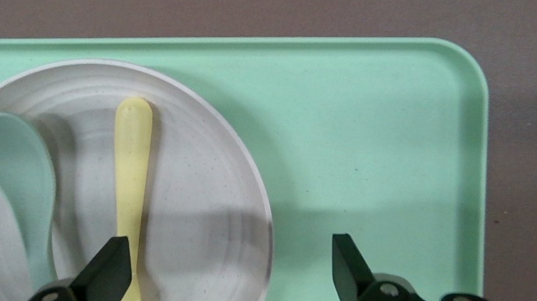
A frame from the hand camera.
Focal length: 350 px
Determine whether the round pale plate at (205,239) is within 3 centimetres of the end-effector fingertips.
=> No
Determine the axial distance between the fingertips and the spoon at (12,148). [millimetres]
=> Roughly 32 millimetres
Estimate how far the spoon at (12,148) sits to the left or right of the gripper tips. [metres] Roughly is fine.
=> Left 0.12 metres
